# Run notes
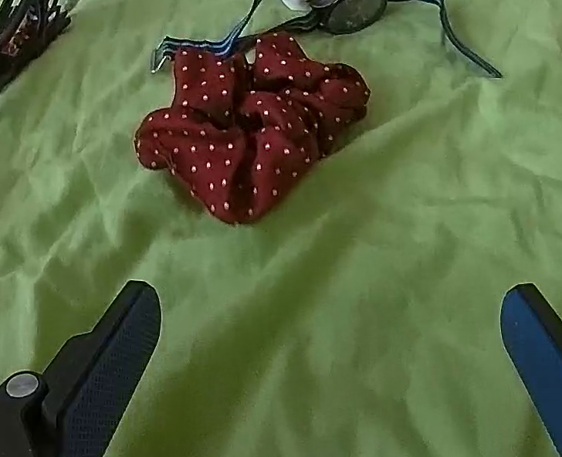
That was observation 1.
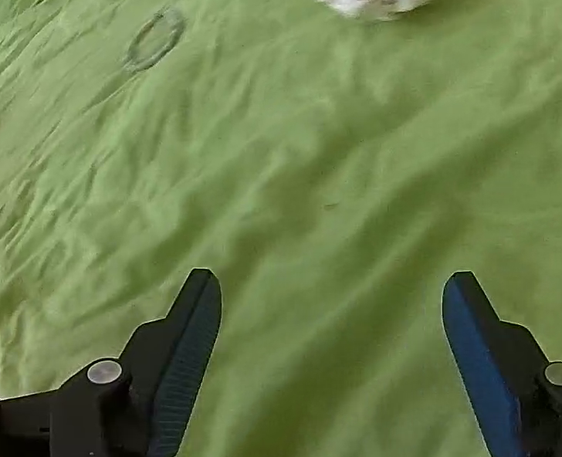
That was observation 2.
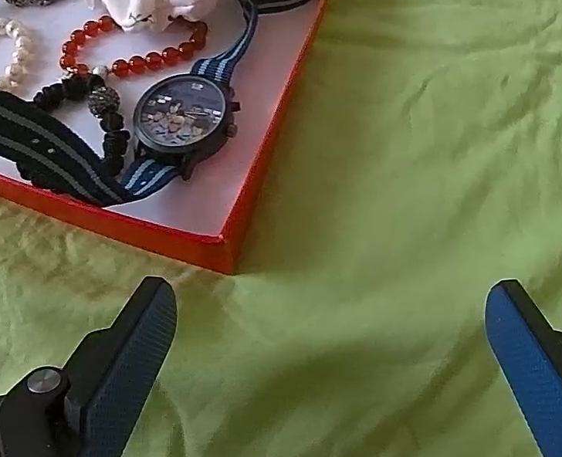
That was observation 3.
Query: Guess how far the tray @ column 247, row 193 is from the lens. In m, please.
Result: 0.159 m
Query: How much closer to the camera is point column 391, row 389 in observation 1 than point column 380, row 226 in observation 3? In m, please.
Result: 0.033 m
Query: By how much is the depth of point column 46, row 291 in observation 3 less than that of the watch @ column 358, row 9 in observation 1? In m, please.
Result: 0.087 m
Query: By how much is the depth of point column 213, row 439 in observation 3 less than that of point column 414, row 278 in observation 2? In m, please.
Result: 0.036 m
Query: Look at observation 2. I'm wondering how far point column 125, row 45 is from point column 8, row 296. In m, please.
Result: 0.230 m
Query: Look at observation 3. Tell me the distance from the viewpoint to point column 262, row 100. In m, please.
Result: 0.198 m
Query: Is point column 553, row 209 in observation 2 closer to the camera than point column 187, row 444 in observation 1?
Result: no
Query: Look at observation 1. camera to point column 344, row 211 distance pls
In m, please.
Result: 0.182 m
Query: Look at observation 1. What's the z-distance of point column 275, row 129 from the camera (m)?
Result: 0.171 m
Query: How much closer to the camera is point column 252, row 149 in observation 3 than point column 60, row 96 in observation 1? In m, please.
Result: 0.052 m
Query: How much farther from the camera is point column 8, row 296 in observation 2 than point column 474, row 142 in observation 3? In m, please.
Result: 0.059 m
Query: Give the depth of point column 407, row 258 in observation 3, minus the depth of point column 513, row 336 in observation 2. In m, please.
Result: 0.084 m
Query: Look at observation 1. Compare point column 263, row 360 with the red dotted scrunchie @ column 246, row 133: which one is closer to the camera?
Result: point column 263, row 360
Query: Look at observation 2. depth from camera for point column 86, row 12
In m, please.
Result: 0.441 m
